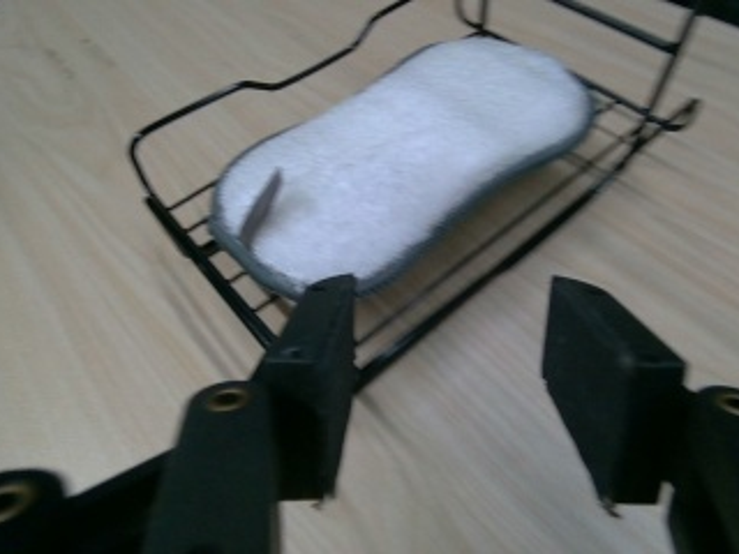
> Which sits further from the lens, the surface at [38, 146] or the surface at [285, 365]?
The surface at [38, 146].
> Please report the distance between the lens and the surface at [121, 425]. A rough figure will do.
8 inches.
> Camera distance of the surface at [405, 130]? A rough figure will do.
8 inches.
